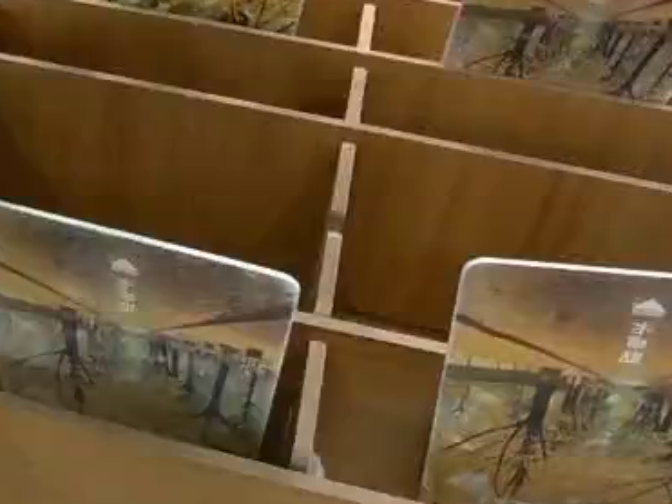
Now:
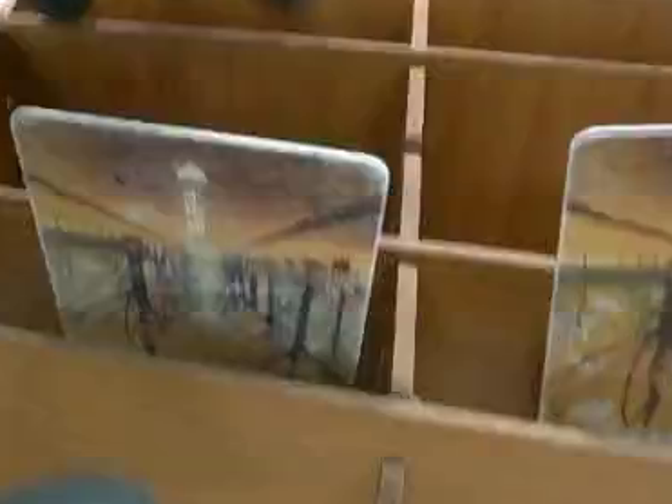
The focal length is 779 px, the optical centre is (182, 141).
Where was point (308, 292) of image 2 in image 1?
[224, 369]
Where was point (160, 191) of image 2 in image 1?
[95, 276]
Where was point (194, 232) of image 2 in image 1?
[124, 312]
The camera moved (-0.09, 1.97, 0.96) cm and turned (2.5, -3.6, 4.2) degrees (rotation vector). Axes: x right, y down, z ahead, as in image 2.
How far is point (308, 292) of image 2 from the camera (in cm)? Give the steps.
In image 1: (224, 369)
Lens distortion: small
Without the rotation = (224, 369) rotated by (-2.5, 3.6, -4.2) degrees = (292, 402)
Disparity in y = 402 - 292 = 110 px
Pixels from centre = 402 - 141 = 261 px
Depth = (focal length * move down - pixels from centre * move ahead) / disparity = (779 * 1.97 - 261 * 0.96) / 110 = (1534.63 - 250.56) / 110 = 1284.07 / 110 = 11.7 cm
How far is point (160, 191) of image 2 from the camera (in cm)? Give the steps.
In image 1: (95, 276)
Lens distortion: small
Without the rotation = (95, 276) rotated by (-2.5, 3.6, -4.2) degrees = (155, 315)
Disparity in y = 315 - 191 = 124 px
Pixels from centre = 315 - 141 = 174 px
Depth = (focal length * move down - pixels from centre * move ahead) / disparity = (779 * 1.97 - 174 * 0.96) / 124 = (1534.63 - 167.04) / 124 = 1367.59 / 124 = 11.0 cm
